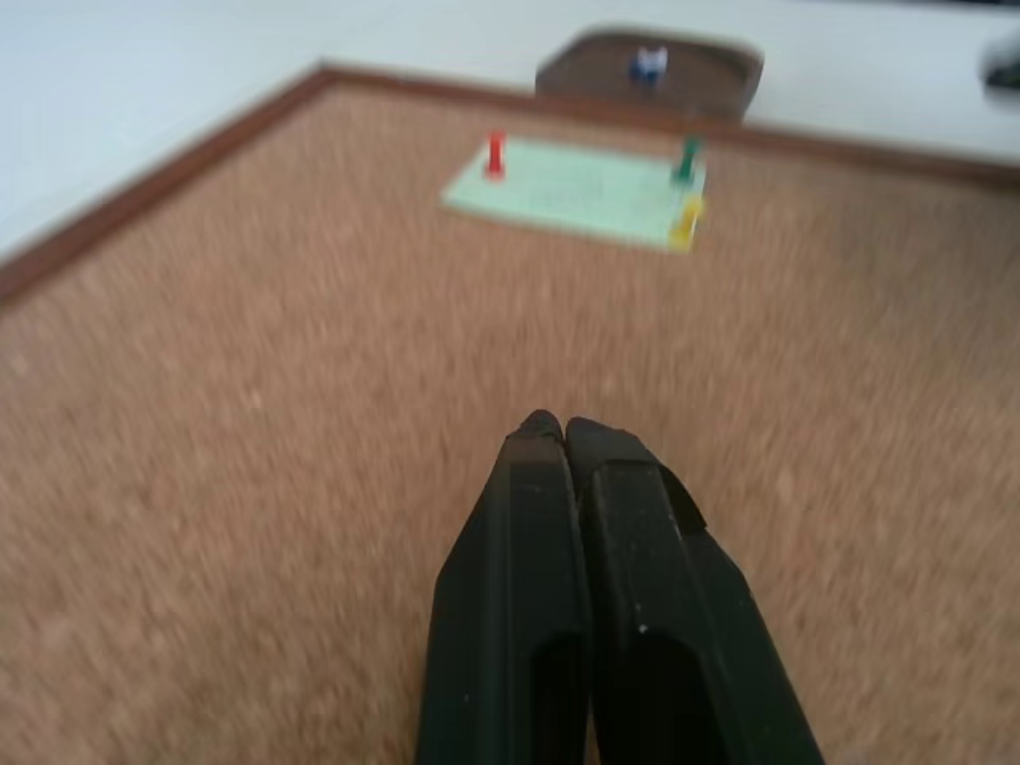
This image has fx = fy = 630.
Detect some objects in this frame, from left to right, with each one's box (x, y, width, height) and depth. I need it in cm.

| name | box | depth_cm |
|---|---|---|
| cork board | [0, 89, 1020, 676] | 12.9 |
| light green paper | [443, 139, 261, 110] | 19.9 |
| red push pin | [484, 132, 21, 48] | 20.9 |
| brown tray | [536, 30, 227, 91] | 27.1 |
| blue push pin | [630, 46, 38, 38] | 26.9 |
| yellow push pin | [669, 196, 35, 54] | 18.2 |
| green push pin | [673, 137, 28, 48] | 20.6 |

